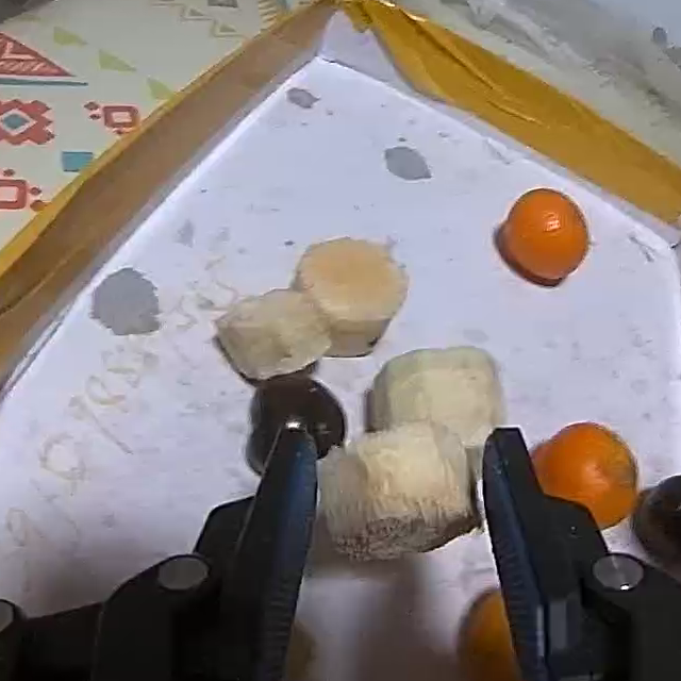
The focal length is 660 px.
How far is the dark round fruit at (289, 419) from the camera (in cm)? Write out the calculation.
Actual span ≈ 2.4 cm
Endpoints: (251, 429), (341, 406)
Apparent span = √((341 − 251)² + (429 − 406)²) = 93 px
Distance from the camera = focal length × actual span ÷ apparent span = 660 × 2.4 ÷ 93 = 17.0 cm
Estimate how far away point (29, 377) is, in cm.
15.5
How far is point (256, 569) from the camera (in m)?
0.080
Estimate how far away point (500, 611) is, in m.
0.148
